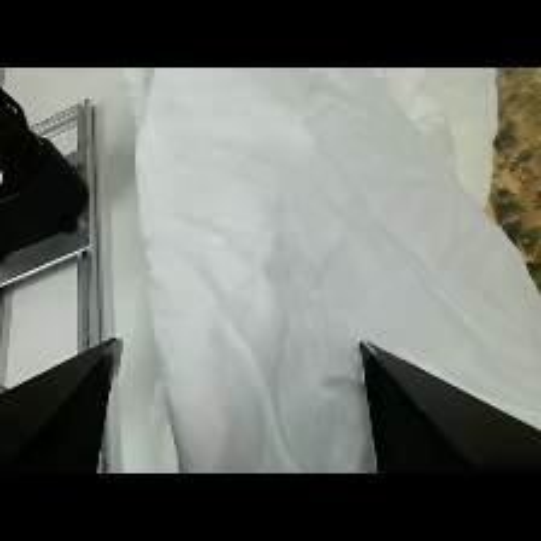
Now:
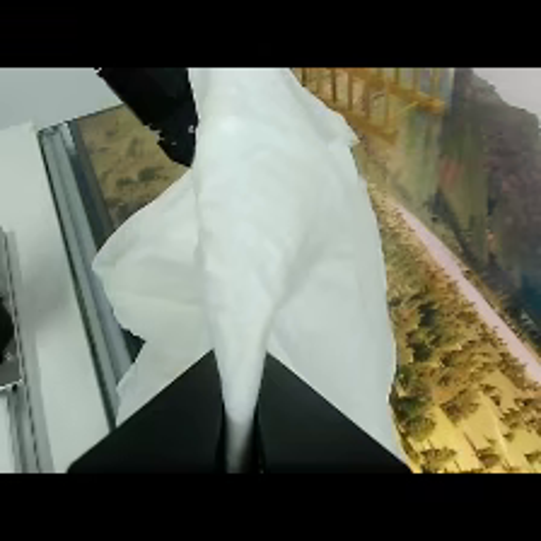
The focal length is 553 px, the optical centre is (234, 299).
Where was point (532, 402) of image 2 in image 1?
out of view
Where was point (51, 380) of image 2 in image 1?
[121, 248]
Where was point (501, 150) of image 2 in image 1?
out of view
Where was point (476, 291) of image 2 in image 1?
out of view
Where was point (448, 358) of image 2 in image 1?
out of view
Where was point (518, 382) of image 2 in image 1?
out of view
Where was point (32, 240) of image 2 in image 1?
[118, 111]
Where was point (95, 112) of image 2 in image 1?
out of view
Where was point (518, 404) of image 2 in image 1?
out of view
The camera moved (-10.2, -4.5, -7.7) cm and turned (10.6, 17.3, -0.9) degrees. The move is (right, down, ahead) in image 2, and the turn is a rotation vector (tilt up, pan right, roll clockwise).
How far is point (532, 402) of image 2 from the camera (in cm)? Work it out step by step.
Same point in image 1: out of view, so can't triangulate
Estimated depth ≈ 58.3 cm
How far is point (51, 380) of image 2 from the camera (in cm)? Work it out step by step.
Same point in image 1: (121, 248)
Lens distortion: small
Without the rotation = (121, 248) rotated by (-10.6, -17.3, 0.9) degrees = (-71, 348)
Disparity in x = -71 - 51 = -122 px
Pixels from centre = -71 - 234 = -305 px
Depth = (focal length · move right - pixels from centre · move ahead) / disparity = (553 · (-10.2) - (-305) · (-7.7)) / (-122) = (-5640.6 - 2348.5) / (-122) = -7989.1 / (-122) = 65.5 cm
